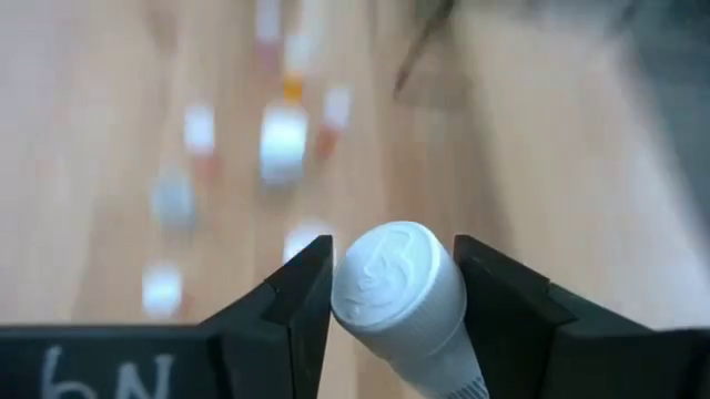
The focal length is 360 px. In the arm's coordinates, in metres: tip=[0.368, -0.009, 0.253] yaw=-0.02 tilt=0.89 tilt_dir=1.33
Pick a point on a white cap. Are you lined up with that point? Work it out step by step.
White cap: at (398, 282)
Where the gripper would land, going straight down: (387, 261)
Error right in the image ≈ -0.004 m
Error up in the image ≈ -0.012 m
Image right, in the arm's axes = (cos(yaw), sin(yaw)) = (cos(-0.02), sin(-0.02)) = (1.000, -0.020)
Image up, in the arm's axes = (-sin(yaw), cos(yaw)) = (0.020, 1.000)
Move = error right × image right + error up × image up = -0.004 × (1.000, -0.020) + (-0.012) × (0.020, 1.000) = (-0.004, -0.012) m
Target = tip + move = (0.368, -0.009) + (-0.004, -0.012) = (0.364, -0.021) m
Length of the move = √((-0.004)² + (-0.012)²) = 0.013 m
Lined up (within 0.02 m)? 0.013 < 0.02, so yes
